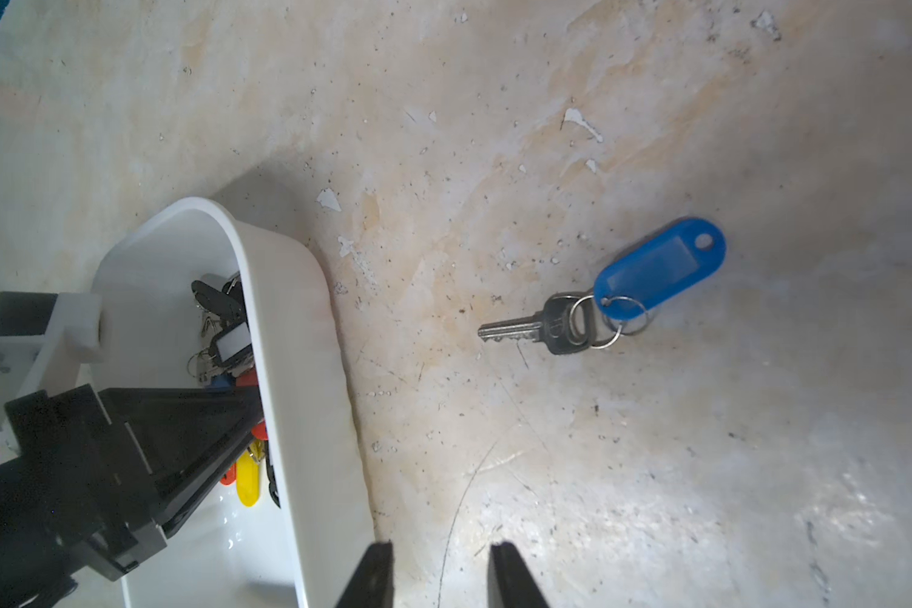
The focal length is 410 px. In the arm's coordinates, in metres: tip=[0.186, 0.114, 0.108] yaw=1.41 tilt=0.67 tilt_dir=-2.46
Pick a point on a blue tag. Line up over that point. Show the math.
Blue tag: at (679, 257)
Going straight down, the gripper lands at: (543, 450)
Error right in the image ~ 0.049 m
Error up in the image ~ 0.077 m
Image right, in the arm's axes = (cos(yaw), sin(yaw)) = (cos(1.41), sin(1.41)) = (0.160, 0.987)
Image up, in the arm's axes = (-sin(yaw), cos(yaw)) = (-0.987, 0.160)
Move = error right * image right + error up * image up = 0.049 * (0.160, 0.987) + 0.077 * (-0.987, 0.160) = (-0.068, 0.061) m
Target = tip + move = (0.186, 0.114) + (-0.068, 0.061) = (0.118, 0.175) m
Length of the move = sqrt((-0.068)**2 + 0.061**2) = 0.091 m
Lined up before the move (within 0.02 m)? 0.091 >= 0.02, so no
